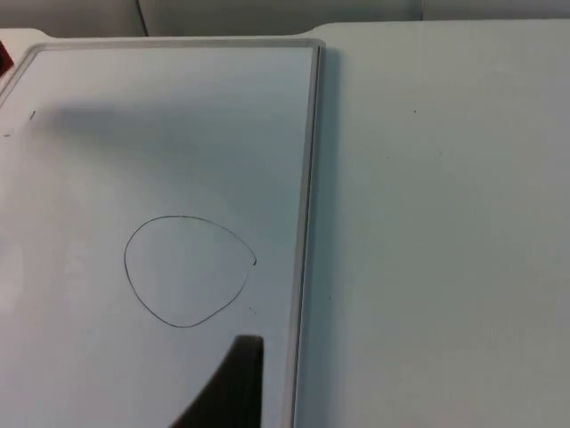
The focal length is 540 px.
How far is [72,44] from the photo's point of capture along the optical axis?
721 millimetres

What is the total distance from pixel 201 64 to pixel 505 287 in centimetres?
44.1

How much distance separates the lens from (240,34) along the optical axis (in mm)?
796

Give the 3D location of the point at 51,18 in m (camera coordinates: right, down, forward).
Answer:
(-0.348, -0.316, 0.818)

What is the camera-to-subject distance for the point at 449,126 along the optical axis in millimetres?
568

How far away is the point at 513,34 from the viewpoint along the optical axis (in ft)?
2.197

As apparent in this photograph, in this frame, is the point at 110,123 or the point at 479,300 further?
the point at 110,123

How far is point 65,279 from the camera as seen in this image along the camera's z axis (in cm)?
47.1

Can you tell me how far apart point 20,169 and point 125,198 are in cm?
12.8

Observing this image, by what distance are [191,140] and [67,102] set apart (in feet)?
0.573

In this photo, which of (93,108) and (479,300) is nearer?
(479,300)

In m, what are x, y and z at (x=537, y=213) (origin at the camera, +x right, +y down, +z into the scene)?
(0.223, -0.014, 0.483)

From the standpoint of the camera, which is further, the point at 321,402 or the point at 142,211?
the point at 142,211

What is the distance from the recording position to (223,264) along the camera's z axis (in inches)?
18.42

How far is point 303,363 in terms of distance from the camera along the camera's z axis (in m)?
0.406

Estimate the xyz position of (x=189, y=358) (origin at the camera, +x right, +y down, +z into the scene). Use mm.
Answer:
(-72, 98, 413)

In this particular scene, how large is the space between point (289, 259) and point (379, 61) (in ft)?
1.032

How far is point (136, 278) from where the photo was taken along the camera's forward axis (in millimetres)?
464

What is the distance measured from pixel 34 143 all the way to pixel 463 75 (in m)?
0.483

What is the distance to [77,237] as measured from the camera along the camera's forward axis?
1.642 ft

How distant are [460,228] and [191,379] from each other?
260 millimetres

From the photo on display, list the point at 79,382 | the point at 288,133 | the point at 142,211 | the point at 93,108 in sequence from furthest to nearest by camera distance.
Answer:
the point at 93,108 > the point at 288,133 > the point at 142,211 > the point at 79,382

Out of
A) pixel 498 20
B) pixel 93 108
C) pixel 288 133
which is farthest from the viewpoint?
pixel 498 20
